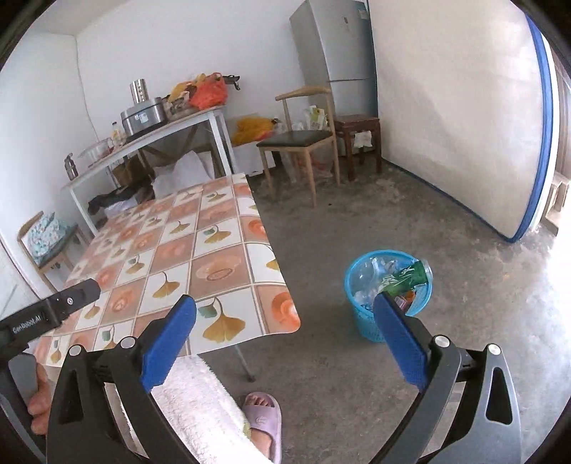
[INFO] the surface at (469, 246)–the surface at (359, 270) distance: 0.72 m
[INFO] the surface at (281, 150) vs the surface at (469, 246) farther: the surface at (281, 150)
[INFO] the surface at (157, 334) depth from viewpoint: 0.07 m
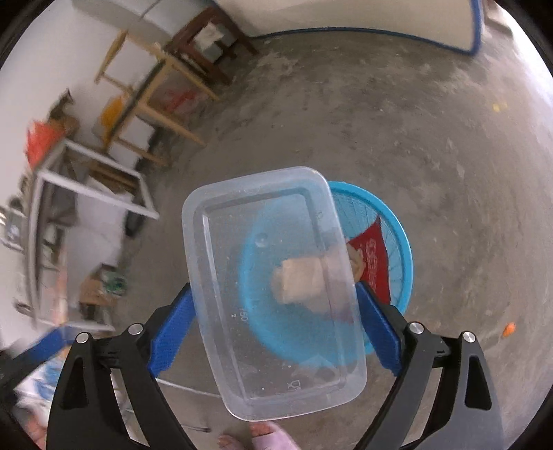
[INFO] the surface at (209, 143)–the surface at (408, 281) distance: 0.95 m
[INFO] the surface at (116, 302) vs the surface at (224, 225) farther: the surface at (116, 302)
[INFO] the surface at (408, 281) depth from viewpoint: 0.20 m
